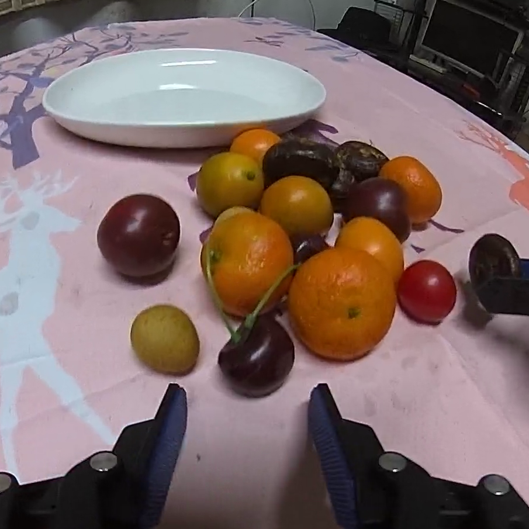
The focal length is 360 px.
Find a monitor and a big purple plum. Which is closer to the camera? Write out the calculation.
Monitor: pixel (465, 40), depth ≈ 96.4 cm
Big purple plum: pixel (138, 235), depth ≈ 14.9 cm
Comparison: 14.9 < 96.4
Closer to the camera: big purple plum
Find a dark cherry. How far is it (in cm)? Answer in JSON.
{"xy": [256, 357], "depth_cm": 12.6}
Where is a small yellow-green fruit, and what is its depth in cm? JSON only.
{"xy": [165, 339], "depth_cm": 12.9}
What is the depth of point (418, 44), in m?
1.164
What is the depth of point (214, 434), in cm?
12.6
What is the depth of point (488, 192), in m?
0.264
